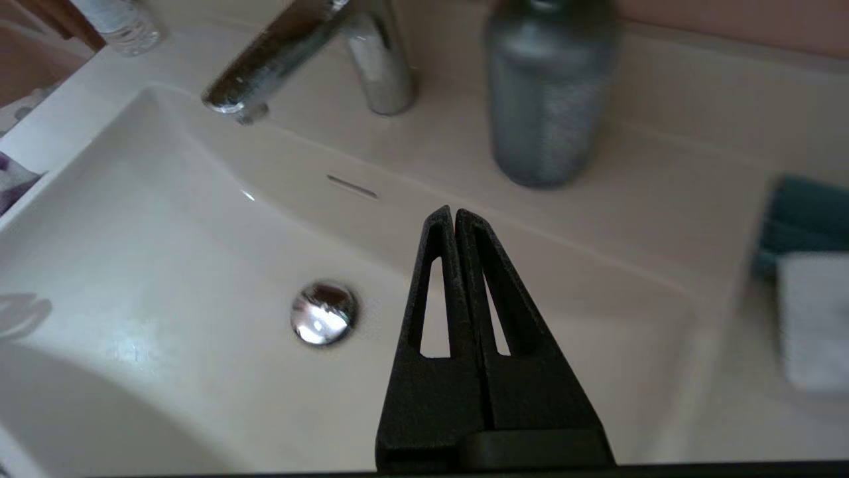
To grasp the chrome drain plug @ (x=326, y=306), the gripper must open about 6.7 centimeters.
